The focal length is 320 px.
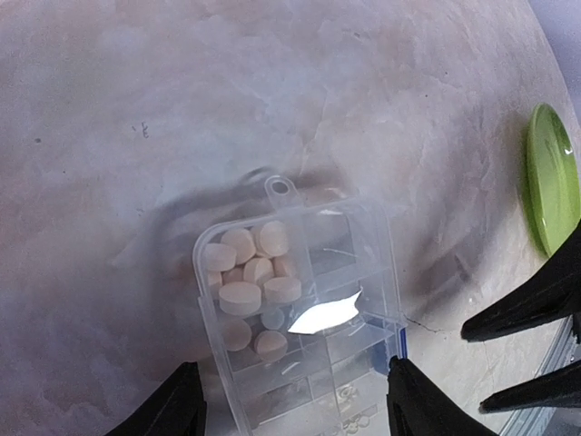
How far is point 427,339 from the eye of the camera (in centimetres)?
14.6

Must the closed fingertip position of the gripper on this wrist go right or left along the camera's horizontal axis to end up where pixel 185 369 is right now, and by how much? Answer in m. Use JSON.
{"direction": "left", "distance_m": 0.033}

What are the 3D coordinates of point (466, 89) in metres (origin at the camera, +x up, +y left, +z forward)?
(0.084, -0.114, 0.176)

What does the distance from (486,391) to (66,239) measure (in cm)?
25.4

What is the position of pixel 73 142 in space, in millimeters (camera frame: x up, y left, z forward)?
(24, 69, 84)

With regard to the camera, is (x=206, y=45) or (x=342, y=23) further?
(x=342, y=23)

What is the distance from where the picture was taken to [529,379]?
0.701ft

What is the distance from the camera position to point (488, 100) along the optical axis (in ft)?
0.623

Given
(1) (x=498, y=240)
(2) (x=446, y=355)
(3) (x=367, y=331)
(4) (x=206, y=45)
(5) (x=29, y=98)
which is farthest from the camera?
(1) (x=498, y=240)

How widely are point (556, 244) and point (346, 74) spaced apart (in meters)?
0.253

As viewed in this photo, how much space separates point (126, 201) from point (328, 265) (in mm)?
76

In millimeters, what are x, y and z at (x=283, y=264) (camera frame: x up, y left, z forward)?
(-16, 3, 110)

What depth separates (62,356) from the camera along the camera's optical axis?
7.7cm

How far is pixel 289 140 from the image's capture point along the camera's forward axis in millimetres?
117

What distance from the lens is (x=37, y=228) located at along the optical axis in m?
0.077

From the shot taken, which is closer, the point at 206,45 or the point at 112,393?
the point at 112,393

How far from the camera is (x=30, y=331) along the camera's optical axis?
0.073 metres

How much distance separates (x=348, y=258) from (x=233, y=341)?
0.055m

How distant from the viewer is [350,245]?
0.127 m

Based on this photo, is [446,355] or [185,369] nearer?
[185,369]

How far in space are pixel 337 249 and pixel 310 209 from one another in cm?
1.9

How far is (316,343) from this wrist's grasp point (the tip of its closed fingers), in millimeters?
25

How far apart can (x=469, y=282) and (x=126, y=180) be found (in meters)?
0.178

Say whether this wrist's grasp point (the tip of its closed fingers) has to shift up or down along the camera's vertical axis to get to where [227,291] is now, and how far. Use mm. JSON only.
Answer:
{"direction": "up", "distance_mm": 28}

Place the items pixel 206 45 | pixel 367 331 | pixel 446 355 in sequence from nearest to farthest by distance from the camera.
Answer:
pixel 206 45 < pixel 367 331 < pixel 446 355

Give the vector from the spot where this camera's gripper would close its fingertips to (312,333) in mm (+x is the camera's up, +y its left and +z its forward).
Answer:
(7, -7, 23)

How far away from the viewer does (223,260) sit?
0.097 meters
